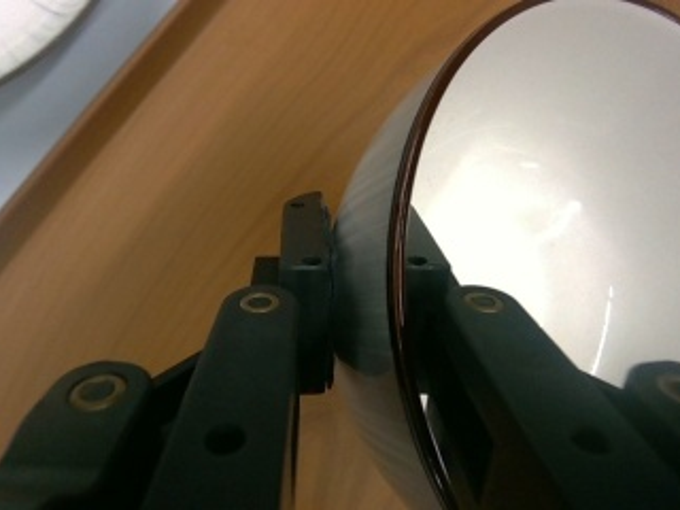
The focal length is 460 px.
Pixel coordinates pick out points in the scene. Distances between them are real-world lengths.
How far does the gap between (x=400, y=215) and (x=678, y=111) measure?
0.10 m

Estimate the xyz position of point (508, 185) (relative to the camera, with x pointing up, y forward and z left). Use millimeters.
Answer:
(22, 149, -53)

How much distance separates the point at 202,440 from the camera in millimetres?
49

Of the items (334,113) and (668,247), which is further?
(334,113)

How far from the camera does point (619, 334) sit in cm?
15.6

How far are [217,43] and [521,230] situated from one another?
0.12 m

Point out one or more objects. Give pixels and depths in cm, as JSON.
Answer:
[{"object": "bowl", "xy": [596, 213], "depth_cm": 15.2}]

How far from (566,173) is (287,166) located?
0.09 metres

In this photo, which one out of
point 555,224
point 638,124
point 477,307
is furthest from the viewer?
point 555,224

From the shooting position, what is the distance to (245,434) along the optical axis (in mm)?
50

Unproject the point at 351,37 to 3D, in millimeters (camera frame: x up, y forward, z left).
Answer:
(83, 177, -4)

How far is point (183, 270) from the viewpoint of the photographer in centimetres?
15.5

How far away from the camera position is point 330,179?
0.562 ft

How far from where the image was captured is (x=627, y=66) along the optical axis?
0.399 feet

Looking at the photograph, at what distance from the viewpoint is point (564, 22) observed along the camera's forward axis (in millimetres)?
107

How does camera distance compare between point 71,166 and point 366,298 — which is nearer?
point 366,298

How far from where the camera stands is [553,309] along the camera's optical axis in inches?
6.32

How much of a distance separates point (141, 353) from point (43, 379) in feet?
0.10
